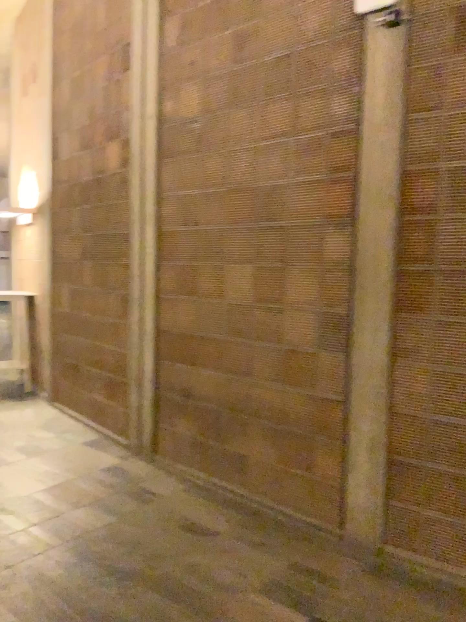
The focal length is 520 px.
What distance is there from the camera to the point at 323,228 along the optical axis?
2980 millimetres

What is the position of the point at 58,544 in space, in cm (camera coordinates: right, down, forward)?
(-96, 128, 282)

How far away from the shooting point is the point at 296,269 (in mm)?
3111

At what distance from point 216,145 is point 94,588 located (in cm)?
270

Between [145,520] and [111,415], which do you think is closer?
[145,520]

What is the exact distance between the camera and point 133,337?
13.7 feet

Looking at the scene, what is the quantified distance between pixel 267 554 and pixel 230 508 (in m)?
0.56

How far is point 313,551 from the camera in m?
2.83

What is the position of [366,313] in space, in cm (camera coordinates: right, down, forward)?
(72, 2, 280)

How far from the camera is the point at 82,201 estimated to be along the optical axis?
197 inches

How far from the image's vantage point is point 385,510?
2801 millimetres

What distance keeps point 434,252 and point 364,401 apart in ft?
2.84

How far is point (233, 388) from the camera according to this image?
3500 millimetres

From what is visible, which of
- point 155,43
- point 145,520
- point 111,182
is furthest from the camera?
point 111,182

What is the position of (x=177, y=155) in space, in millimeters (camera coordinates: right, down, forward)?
(-413, -1115, 3768)

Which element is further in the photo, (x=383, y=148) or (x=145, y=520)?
(x=145, y=520)

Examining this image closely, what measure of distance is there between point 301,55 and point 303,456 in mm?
2374

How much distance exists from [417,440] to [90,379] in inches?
126

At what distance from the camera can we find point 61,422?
4922 mm

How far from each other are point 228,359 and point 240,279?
1.81 feet

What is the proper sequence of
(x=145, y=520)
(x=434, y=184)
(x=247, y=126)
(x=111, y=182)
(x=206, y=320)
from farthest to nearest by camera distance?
(x=111, y=182)
(x=206, y=320)
(x=247, y=126)
(x=145, y=520)
(x=434, y=184)

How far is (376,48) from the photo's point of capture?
269 centimetres

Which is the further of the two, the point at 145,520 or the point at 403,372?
the point at 145,520
